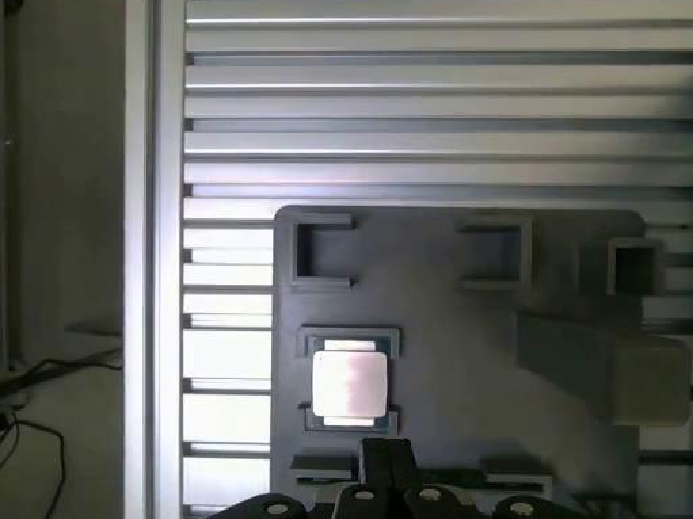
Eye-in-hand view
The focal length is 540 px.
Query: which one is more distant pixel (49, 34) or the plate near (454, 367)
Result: Pixel (49, 34)
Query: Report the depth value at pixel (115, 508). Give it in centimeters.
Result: About 114.1 centimeters
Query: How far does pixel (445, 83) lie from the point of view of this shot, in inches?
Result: About 12.5 inches
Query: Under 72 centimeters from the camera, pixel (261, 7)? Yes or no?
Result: Yes
